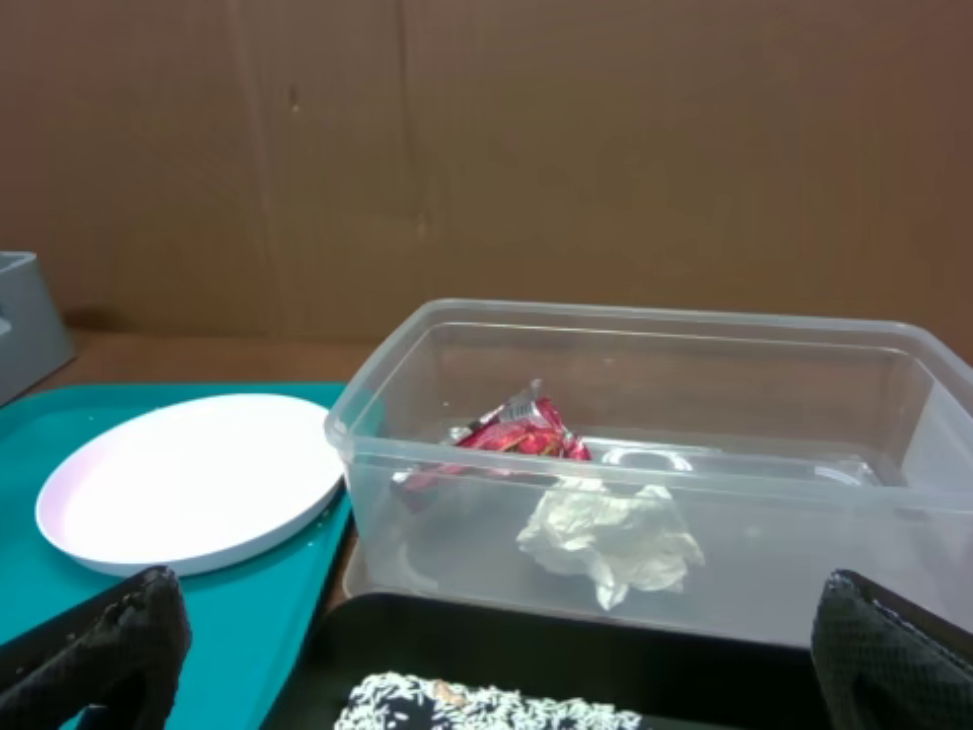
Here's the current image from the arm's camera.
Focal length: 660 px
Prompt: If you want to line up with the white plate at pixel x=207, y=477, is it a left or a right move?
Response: For the white plate at pixel x=207, y=477, it's left.

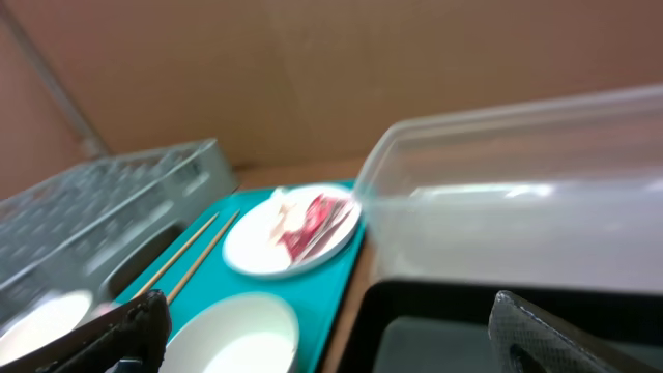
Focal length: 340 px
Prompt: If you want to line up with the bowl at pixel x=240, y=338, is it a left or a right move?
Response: For the bowl at pixel x=240, y=338, it's left.

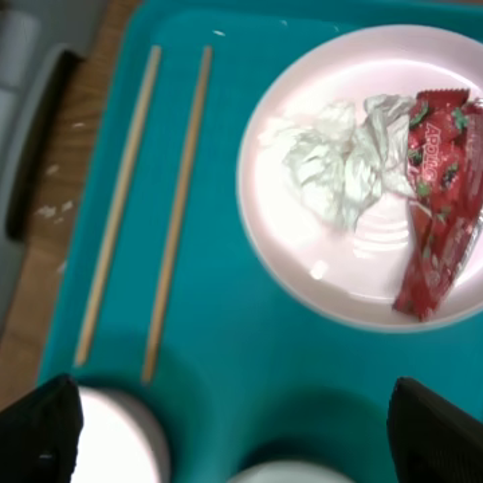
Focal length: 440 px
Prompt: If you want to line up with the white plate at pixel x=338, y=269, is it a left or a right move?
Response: For the white plate at pixel x=338, y=269, it's right.

